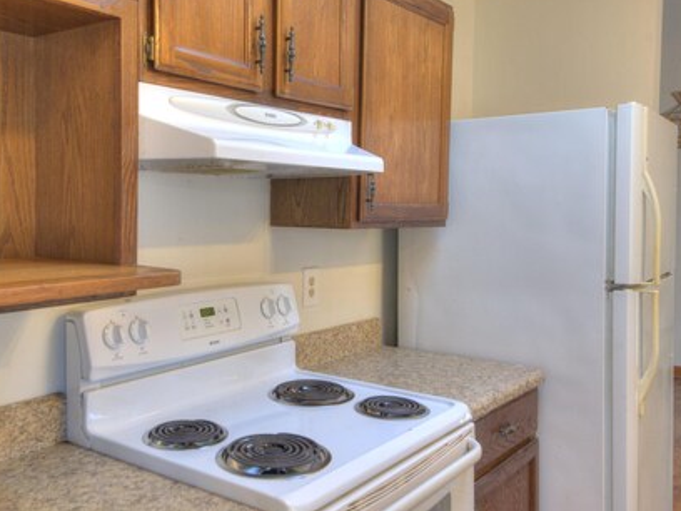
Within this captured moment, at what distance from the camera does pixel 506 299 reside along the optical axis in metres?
2.20

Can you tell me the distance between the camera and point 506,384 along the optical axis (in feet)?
6.38

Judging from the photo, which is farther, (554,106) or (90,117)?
(554,106)

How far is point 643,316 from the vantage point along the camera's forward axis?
2.14m

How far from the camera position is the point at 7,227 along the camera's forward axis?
1.29m

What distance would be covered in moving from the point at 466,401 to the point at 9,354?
110 cm

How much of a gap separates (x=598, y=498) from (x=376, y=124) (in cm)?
128

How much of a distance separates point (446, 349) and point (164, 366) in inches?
44.1

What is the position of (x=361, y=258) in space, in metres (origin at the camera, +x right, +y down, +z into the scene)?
(0.07, 0.01, 2.34)

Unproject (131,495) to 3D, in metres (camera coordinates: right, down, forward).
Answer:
(-0.37, 0.42, 1.16)

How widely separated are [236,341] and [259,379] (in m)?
0.15

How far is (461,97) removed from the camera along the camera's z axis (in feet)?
9.32

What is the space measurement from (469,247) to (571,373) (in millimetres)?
489

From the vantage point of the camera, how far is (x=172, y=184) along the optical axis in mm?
1646

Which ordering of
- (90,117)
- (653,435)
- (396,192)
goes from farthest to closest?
(653,435) > (396,192) > (90,117)

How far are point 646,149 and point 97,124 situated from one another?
1.60m

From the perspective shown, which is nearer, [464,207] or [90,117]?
[90,117]

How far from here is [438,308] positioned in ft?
7.68

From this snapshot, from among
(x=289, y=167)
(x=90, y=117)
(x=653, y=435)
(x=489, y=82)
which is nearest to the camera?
(x=90, y=117)

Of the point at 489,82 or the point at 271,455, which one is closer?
the point at 271,455

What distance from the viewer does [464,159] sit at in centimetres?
224

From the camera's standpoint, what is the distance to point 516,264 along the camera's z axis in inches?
85.2

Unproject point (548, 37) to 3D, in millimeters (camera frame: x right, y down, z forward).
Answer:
(824, -870, 2709)
